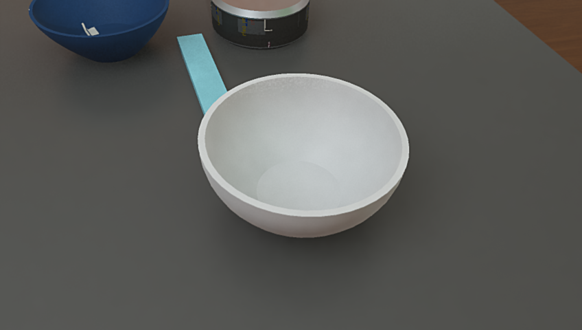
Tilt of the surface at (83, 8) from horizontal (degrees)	52°
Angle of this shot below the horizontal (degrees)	45°
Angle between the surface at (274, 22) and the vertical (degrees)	0°
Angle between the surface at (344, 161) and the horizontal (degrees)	43°
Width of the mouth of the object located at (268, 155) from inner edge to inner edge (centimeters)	10cm
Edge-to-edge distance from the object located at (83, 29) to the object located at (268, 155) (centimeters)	11cm
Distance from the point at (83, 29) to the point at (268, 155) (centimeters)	21cm
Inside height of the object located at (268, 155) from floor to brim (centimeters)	5cm
